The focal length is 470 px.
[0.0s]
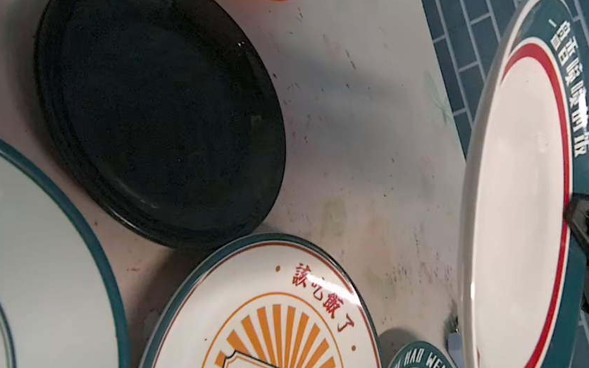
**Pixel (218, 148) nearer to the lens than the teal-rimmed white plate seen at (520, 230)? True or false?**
false

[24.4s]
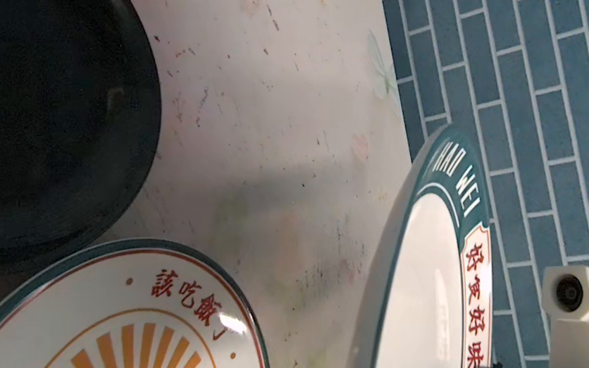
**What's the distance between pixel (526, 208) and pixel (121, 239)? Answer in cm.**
around 55.2 centimetres

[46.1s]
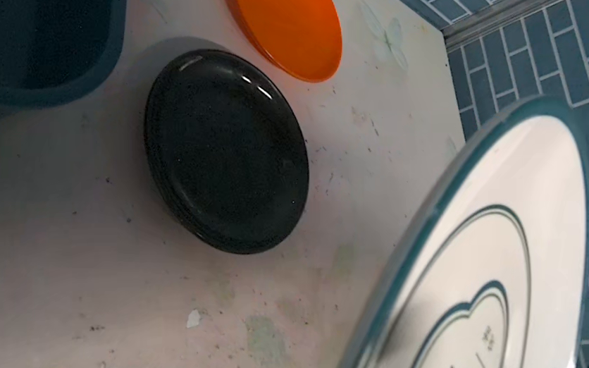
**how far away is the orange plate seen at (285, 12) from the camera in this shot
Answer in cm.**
around 48.3 centimetres

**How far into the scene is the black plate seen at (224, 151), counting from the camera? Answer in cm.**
around 38.4 centimetres

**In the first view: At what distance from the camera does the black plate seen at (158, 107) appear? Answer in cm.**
around 27.7 centimetres

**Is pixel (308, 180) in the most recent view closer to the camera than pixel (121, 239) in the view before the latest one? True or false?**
false

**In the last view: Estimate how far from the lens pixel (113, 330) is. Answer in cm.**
around 30.8 centimetres

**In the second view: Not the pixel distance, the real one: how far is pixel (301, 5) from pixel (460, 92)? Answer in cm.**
around 32.7 centimetres

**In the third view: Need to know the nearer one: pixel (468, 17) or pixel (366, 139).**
pixel (366, 139)

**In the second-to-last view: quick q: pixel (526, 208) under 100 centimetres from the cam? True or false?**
true

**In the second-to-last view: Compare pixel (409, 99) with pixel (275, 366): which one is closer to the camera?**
pixel (275, 366)

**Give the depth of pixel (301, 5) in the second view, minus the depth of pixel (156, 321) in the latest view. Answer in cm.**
11.9 centimetres

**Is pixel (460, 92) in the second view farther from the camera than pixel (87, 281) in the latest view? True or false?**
true

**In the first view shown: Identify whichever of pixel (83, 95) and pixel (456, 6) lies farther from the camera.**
pixel (456, 6)

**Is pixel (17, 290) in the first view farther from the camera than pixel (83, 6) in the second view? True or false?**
false

